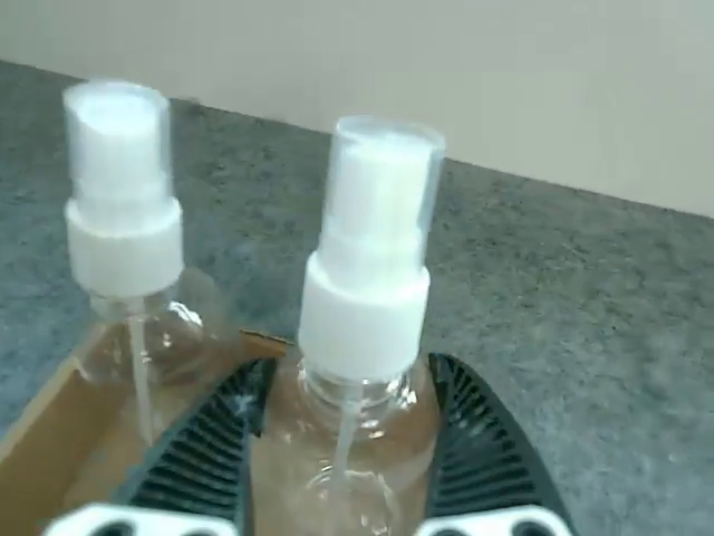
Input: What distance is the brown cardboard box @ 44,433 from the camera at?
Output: 16.6 cm
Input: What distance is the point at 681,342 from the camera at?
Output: 24.6 cm
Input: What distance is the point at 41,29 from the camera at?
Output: 35.2 cm
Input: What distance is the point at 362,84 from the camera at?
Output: 31.1 cm
